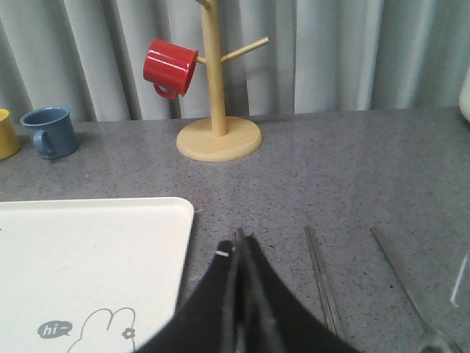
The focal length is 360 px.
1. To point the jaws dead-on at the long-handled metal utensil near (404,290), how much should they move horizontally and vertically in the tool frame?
Right: 16.1 centimetres; down: 16.4 centimetres.
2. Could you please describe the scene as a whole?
A red mug hangs from a stand towards the back of a dark grey speckled surface, with a blue mug and a partly visible yellow one to the left. A white tray or board with dark line drawings lies at the lower left, and several thin, long-handled utensils rest to its right. Grey vertical panels form the background, and a blurred dark gripper appears at the bottom of the view.
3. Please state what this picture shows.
The picture shows a dark grey speckled surface holding a white tray or board, several thin utensils, some mugs and a mug stand, with a dark gripper at the lower edge.
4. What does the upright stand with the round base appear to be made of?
Light-coloured wood
